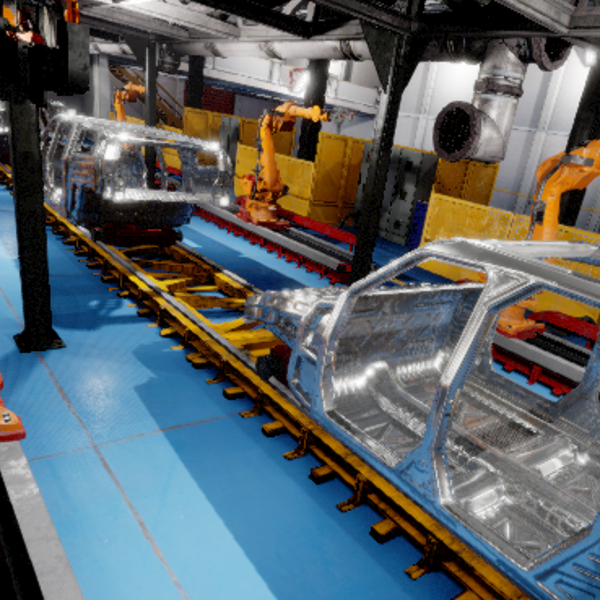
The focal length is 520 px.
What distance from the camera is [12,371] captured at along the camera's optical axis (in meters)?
4.56

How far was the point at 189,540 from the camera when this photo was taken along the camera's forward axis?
289 cm

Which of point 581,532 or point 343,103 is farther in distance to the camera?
point 343,103

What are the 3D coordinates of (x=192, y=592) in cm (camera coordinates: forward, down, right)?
(255, 149, -54)

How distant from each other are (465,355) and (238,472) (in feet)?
6.25

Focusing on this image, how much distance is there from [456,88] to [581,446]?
29560 mm

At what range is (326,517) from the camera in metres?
3.18

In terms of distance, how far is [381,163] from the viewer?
6.68 metres

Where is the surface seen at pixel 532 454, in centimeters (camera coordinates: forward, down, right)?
(343, 110, 165)

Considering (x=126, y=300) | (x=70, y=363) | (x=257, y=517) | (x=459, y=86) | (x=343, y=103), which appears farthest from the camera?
(x=343, y=103)

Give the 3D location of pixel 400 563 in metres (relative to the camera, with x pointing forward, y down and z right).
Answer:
(2.86, 1.56, 0.60)

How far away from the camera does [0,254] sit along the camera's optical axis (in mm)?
7677

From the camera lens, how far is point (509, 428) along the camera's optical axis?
3907 mm

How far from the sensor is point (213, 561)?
9.05 feet

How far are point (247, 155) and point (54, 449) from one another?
1375 centimetres

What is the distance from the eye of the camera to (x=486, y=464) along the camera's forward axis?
3.20 metres

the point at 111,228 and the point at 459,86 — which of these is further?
the point at 459,86

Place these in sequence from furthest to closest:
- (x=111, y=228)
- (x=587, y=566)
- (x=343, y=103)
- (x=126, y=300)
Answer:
(x=343, y=103), (x=111, y=228), (x=126, y=300), (x=587, y=566)

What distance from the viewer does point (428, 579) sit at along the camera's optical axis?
2758 mm

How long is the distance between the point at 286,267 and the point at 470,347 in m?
6.96

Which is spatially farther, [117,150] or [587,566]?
[117,150]

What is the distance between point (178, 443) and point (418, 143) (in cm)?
3063

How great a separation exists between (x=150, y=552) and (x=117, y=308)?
3931 mm
